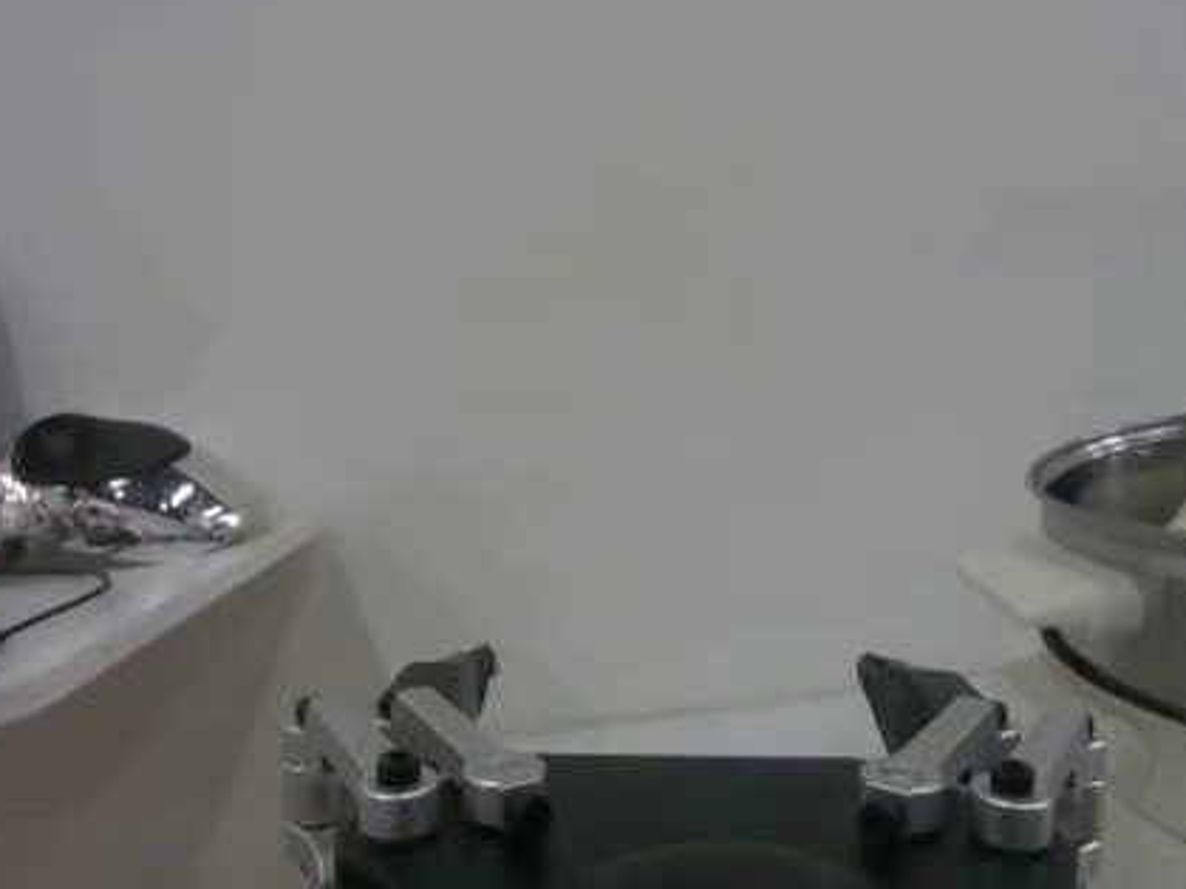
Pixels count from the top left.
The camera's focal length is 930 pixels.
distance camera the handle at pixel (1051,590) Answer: 0.374 m
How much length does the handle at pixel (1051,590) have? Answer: 0.080 m
